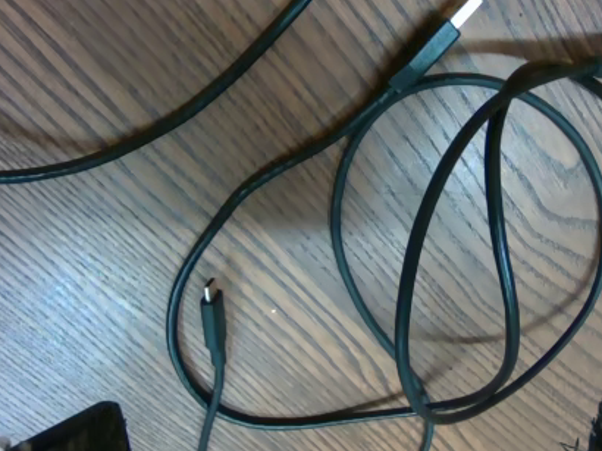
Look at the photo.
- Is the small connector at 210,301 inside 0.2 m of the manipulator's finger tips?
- yes
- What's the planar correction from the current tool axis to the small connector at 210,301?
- 0.063 m left and 0.032 m down
